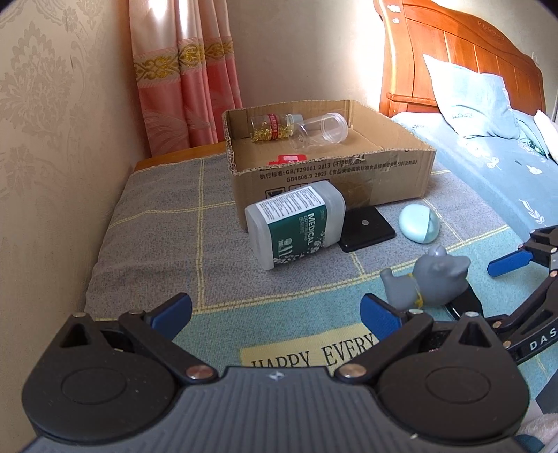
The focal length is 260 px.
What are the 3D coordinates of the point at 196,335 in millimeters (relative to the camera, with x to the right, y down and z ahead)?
(-67, 84, 198)

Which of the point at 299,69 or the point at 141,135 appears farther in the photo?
the point at 299,69

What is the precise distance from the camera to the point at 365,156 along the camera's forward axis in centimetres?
25.0

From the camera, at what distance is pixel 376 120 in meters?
0.384

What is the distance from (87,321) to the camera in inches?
2.90

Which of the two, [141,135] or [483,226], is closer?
[483,226]

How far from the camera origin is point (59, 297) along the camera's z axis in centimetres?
18.5

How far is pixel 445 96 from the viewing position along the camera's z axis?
0.841 m

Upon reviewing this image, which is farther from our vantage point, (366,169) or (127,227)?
(127,227)

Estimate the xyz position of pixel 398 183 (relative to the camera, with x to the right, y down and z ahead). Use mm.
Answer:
(148, -62, 287)

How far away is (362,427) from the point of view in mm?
41

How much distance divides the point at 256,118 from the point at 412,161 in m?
0.260

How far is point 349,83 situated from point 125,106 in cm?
100.8

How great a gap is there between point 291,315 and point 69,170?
0.301 m

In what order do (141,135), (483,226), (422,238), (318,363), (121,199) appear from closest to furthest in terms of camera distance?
(318,363), (422,238), (483,226), (121,199), (141,135)

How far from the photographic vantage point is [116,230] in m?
0.289

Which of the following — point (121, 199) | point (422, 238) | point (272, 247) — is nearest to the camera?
point (272, 247)

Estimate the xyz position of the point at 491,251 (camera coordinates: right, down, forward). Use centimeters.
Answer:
(26.9, 2.1, 24.3)

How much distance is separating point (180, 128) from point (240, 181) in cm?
36.9

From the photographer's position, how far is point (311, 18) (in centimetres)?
80.3

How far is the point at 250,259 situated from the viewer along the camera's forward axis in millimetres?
256

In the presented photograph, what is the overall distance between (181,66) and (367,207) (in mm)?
452

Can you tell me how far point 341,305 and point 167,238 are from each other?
0.198 metres
